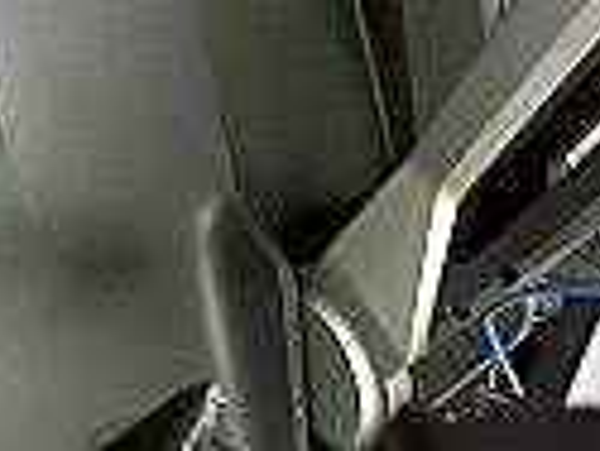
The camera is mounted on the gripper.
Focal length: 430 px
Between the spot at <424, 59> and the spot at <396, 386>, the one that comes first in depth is the spot at <396, 386>.
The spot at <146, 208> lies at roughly 23.9 cm from the camera.
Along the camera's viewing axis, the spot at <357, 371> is 23.9 cm out.
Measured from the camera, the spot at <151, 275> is 24.2 cm away.
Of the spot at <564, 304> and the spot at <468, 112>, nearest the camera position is the spot at <468, 112>.
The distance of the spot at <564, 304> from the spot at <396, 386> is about 110.2 cm.
